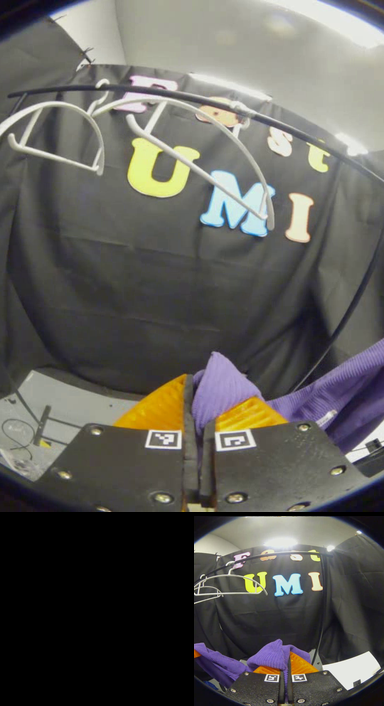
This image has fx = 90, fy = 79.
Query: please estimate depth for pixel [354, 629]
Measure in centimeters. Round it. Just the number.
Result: 66
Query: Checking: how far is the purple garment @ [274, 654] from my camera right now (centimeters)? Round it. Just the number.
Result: 11
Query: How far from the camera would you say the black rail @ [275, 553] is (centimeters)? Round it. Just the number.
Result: 28
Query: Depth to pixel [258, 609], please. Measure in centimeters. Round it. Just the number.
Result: 99
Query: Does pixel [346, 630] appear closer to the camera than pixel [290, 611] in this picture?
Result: yes
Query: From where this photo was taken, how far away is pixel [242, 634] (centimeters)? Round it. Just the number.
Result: 102
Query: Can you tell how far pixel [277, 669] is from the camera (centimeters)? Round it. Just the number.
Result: 8
